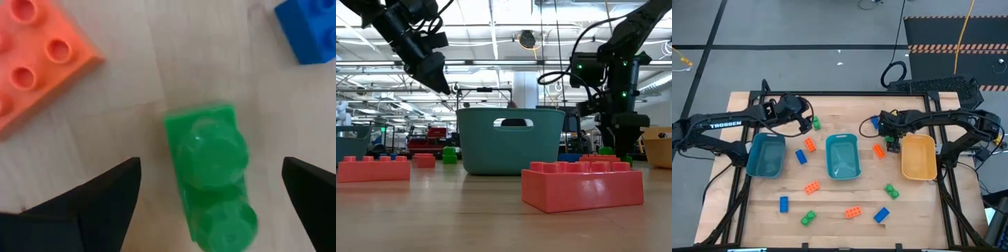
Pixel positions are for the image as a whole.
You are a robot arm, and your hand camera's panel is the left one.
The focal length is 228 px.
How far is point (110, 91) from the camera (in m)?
0.108
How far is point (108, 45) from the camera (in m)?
0.104
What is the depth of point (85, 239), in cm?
6.1
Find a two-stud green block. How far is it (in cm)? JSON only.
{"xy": [209, 168], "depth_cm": 8.7}
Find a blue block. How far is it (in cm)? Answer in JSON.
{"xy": [332, 28], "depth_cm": 9.6}
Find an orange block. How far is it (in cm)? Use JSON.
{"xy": [13, 66], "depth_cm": 8.2}
